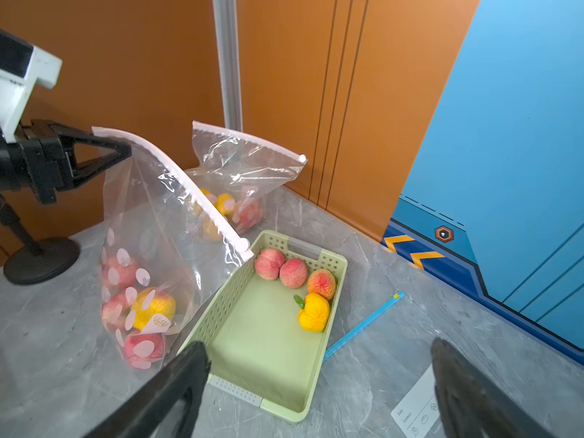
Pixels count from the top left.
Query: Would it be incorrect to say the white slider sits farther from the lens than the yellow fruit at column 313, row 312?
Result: Yes
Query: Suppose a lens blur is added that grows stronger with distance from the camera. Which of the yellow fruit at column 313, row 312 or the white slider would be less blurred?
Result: The white slider
